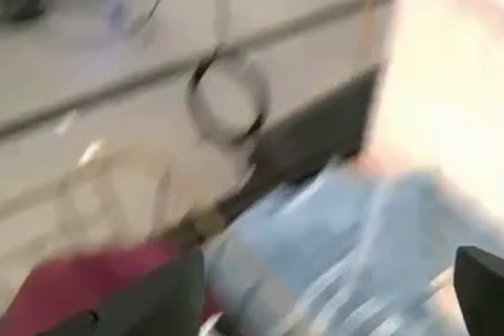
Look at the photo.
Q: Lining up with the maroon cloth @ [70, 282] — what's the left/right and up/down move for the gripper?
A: 11.4 centimeters left; 6.5 centimeters down
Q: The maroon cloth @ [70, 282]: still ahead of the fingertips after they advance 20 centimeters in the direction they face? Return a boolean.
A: false
